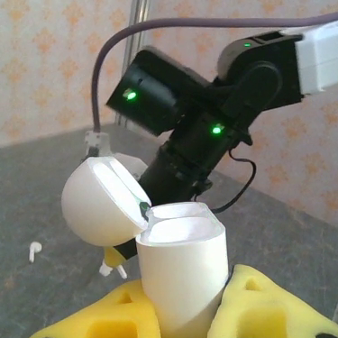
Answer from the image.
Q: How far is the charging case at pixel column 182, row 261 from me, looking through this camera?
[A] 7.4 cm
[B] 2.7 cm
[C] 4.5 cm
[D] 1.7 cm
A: A
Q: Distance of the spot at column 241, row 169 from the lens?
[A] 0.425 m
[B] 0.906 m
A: B
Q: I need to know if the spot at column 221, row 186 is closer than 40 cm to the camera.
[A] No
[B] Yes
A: A
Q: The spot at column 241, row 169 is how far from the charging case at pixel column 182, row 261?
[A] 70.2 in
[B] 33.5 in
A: B
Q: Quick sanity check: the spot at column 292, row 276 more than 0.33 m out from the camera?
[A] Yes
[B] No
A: A
